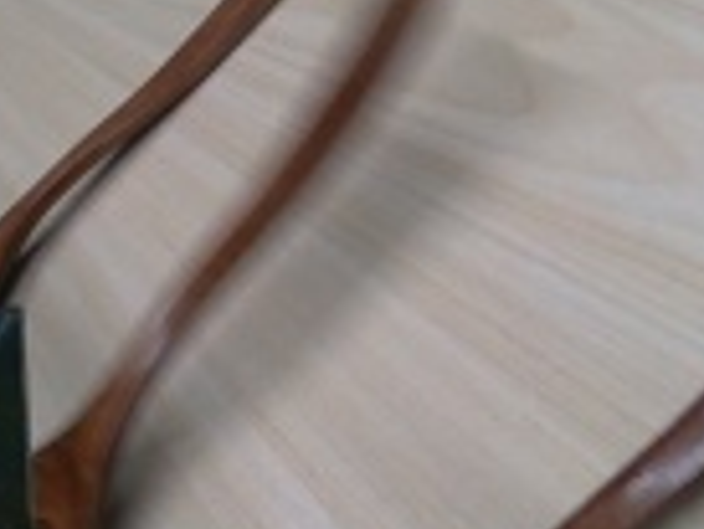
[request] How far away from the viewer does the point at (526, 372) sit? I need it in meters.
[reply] 0.199
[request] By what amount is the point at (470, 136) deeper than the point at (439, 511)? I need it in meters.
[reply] 0.051
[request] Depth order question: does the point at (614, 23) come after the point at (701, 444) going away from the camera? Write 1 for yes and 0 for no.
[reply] 1
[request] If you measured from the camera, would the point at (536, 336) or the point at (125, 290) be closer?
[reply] point at (536, 336)
